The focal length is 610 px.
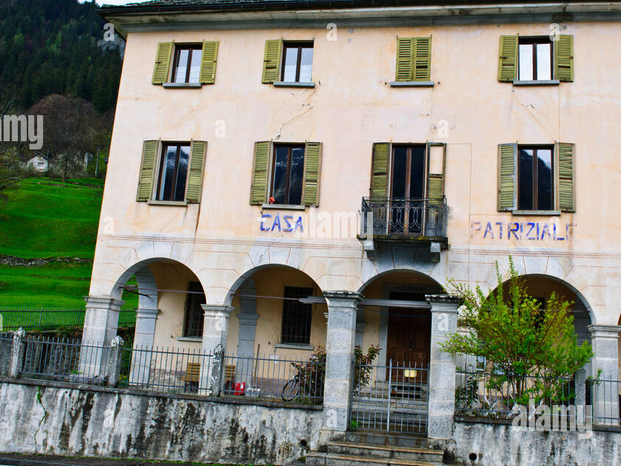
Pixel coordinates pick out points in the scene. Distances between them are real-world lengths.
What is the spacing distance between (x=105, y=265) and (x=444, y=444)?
11.6 metres

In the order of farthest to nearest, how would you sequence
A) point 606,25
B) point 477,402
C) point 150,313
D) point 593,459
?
point 150,313 > point 606,25 > point 477,402 > point 593,459

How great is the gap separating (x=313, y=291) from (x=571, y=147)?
890cm

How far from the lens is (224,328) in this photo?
17.7 m

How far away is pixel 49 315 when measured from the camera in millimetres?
22481

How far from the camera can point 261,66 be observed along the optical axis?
764 inches

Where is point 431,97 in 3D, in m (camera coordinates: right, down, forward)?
(3.55, -3.96, 18.11)

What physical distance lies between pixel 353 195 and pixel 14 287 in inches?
844

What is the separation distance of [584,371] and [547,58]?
9003mm

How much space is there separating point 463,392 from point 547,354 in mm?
2268

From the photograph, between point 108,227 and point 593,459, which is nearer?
point 593,459

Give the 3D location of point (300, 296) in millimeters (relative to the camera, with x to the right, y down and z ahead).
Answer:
(-327, 2135, 20402)

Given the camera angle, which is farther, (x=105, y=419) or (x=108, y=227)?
(x=108, y=227)

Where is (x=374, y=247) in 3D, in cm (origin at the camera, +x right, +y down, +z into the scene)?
(179, 40, 1698)

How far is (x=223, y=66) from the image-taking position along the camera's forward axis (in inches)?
773

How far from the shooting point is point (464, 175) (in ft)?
56.9

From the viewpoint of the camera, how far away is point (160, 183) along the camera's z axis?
19.3 meters

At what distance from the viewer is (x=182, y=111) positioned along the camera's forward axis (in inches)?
773

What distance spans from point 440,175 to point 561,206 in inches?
133

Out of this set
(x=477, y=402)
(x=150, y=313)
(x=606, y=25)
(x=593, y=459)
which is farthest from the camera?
(x=150, y=313)

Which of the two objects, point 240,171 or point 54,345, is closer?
point 54,345

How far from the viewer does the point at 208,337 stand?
17625mm

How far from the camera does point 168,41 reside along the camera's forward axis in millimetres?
20232
